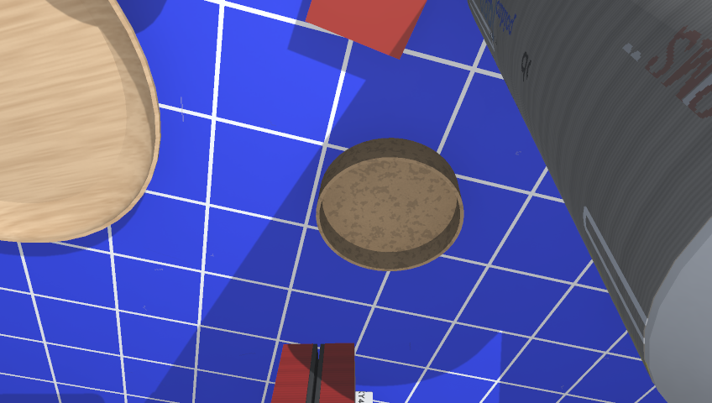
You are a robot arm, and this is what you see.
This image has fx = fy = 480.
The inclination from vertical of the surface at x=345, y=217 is 90 degrees.
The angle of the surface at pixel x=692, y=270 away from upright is 45 degrees.
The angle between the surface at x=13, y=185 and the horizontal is 0 degrees.
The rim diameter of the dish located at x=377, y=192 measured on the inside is 0.06 m.
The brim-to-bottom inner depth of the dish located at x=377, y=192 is 0.01 m.
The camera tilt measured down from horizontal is 52 degrees.
